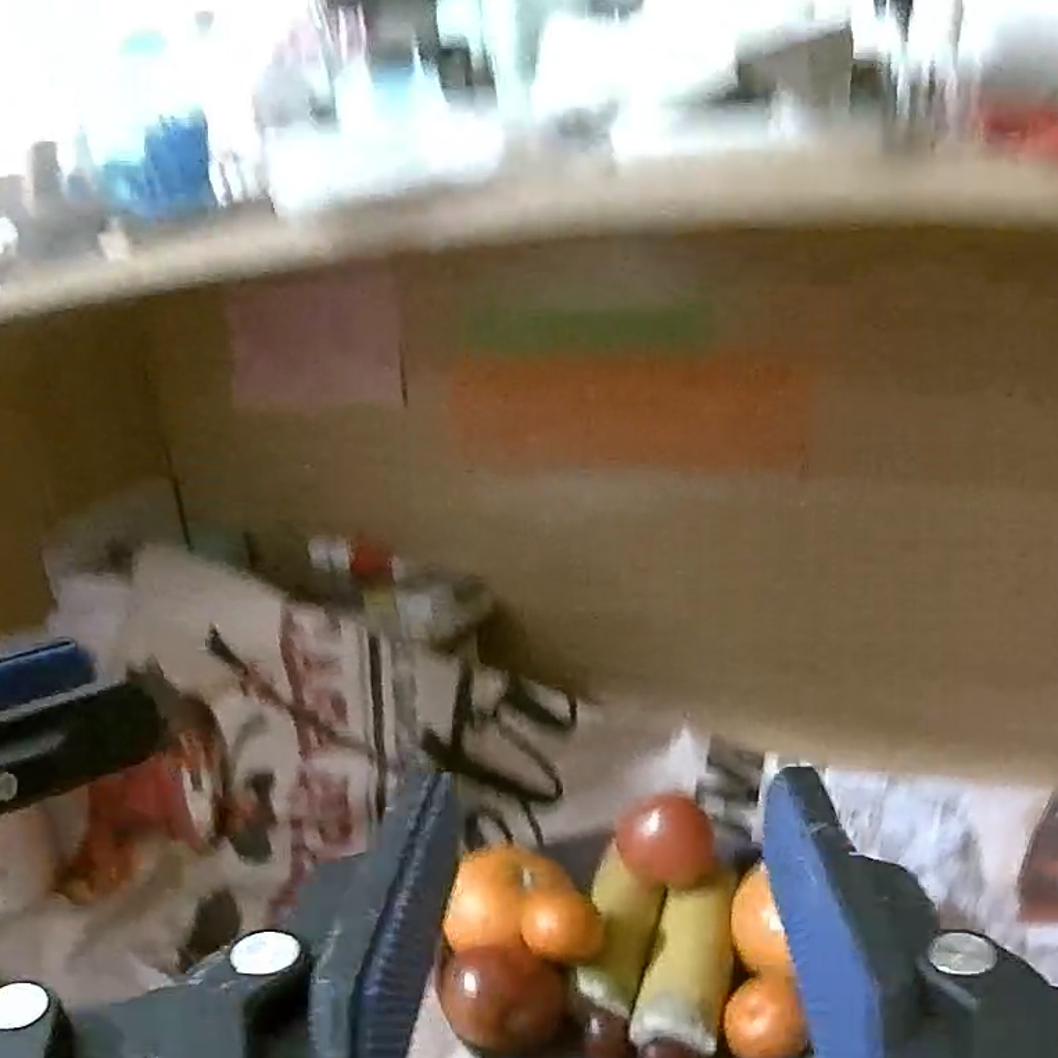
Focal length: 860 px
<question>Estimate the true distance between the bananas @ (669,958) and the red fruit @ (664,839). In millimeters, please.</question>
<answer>approximately 55 mm</answer>
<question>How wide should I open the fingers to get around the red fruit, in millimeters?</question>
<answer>approximately 44 mm</answer>
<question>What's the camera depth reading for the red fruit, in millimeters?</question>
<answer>approximately 371 mm</answer>
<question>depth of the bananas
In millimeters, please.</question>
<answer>approximately 341 mm</answer>
